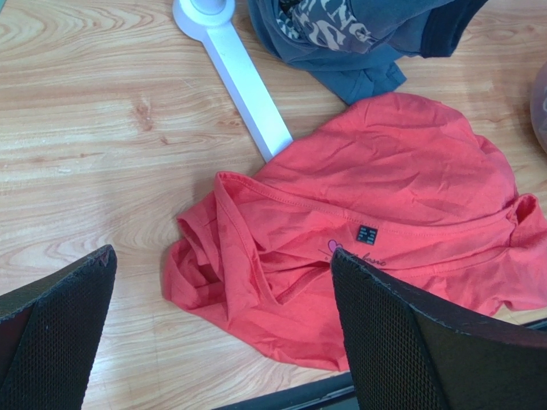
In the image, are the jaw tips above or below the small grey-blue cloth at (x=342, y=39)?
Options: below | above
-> below
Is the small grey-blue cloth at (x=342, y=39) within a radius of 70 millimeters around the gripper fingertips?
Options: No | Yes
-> No
